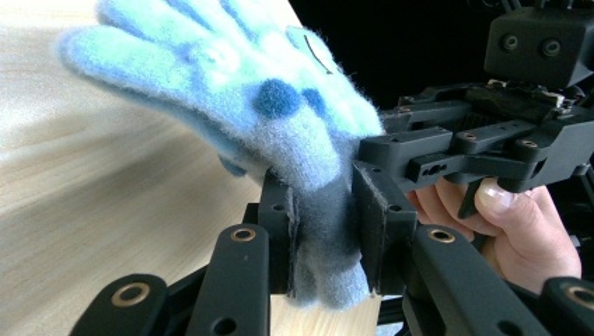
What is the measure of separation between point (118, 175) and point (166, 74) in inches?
3.00

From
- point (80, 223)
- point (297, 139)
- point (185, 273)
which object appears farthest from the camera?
point (185, 273)

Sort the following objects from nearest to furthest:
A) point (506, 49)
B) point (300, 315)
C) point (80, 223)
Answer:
1. point (80, 223)
2. point (506, 49)
3. point (300, 315)

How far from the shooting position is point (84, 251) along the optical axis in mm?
111

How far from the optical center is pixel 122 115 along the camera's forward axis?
144mm

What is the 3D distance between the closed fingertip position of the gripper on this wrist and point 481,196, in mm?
76

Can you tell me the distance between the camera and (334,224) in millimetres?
86

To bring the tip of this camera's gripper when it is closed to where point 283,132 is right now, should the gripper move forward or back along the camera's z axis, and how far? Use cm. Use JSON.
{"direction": "back", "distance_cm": 3.1}

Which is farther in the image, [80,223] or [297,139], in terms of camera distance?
[80,223]

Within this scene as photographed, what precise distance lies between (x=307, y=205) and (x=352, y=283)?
2.5 cm

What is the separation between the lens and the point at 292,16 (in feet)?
1.251

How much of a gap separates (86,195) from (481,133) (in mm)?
159

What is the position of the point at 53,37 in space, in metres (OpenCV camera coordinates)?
(-0.107, -0.058, 0.132)

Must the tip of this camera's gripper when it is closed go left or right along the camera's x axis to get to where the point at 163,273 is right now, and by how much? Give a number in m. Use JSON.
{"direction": "left", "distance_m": 0.067}

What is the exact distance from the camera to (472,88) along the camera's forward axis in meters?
0.169

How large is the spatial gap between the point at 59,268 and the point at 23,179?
0.033 metres

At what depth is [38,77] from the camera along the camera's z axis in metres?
0.121

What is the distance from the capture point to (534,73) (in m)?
0.157

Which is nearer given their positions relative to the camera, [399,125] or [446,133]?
[446,133]

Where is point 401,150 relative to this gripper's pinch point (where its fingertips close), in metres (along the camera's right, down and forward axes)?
(0.030, -0.014, 0.001)

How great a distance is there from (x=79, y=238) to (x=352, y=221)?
0.099 metres

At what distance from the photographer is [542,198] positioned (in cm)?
17.4

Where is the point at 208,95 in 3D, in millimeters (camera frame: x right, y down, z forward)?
(-23, -19, 79)

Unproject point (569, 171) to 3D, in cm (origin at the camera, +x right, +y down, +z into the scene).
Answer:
(12.6, 0.2, 14.0)

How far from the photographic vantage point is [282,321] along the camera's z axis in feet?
0.567

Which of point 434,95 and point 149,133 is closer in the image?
point 149,133
